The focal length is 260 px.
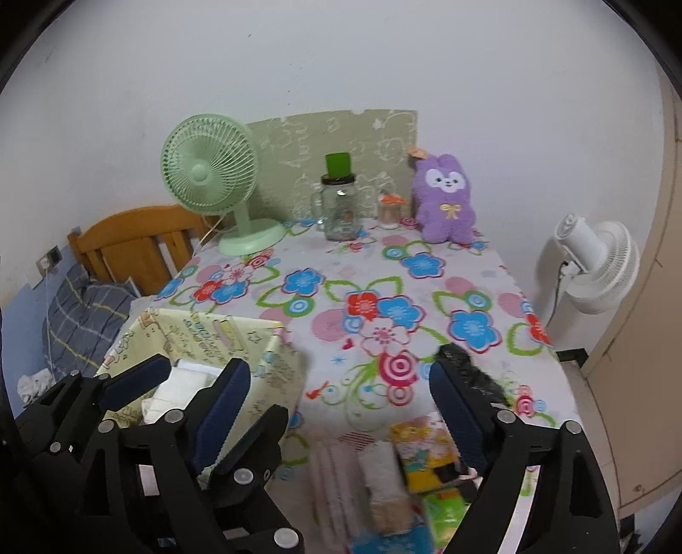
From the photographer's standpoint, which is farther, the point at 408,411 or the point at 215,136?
the point at 215,136

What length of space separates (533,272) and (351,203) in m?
0.655

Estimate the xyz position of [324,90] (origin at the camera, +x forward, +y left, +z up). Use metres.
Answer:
(0.477, 0.033, 0.469)

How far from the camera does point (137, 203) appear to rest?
677 mm

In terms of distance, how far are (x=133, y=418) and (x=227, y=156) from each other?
431mm

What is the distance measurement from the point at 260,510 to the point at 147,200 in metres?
0.946

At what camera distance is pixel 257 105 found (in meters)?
0.504

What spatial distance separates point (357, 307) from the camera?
38.7 cm

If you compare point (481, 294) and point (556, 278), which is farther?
point (556, 278)

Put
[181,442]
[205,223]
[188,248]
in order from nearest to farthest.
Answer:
[181,442] → [205,223] → [188,248]

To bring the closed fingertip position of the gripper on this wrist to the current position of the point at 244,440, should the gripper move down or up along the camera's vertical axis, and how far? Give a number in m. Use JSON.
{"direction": "down", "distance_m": 0.023}

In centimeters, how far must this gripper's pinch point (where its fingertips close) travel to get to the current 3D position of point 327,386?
17.0

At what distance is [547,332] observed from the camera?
2.790ft

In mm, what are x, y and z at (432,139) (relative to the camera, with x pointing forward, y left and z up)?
(522, -222, 365)

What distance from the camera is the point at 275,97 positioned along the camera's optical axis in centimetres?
49.2

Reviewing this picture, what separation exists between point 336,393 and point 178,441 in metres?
0.229

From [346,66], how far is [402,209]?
393 mm

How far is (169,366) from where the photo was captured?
0.462 feet

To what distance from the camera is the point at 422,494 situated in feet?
0.537

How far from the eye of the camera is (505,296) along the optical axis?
37.3 cm

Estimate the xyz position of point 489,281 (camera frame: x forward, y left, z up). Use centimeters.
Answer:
(41.1, -26.7, 1.9)

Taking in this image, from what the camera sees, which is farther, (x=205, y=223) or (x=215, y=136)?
(x=205, y=223)

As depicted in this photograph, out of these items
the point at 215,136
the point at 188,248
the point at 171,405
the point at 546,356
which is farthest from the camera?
the point at 188,248

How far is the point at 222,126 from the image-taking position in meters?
0.361

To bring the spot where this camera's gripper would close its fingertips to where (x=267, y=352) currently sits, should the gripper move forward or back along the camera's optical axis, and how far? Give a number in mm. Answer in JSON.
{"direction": "forward", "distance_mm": 75}

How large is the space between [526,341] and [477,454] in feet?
1.043

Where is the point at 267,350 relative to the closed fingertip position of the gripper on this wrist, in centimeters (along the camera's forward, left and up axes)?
(7.6, 5.9, -1.2)
